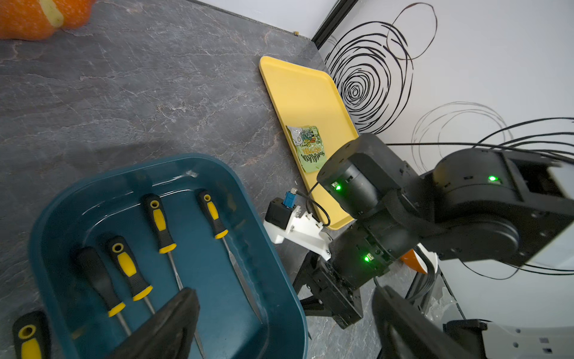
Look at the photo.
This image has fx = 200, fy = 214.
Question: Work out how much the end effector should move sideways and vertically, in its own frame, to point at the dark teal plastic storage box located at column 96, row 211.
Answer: left 18.0 centimeters, then down 2.2 centimeters

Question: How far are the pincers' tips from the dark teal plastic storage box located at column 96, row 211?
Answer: 20.6 centimeters

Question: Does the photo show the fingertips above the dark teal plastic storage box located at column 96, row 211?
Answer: no

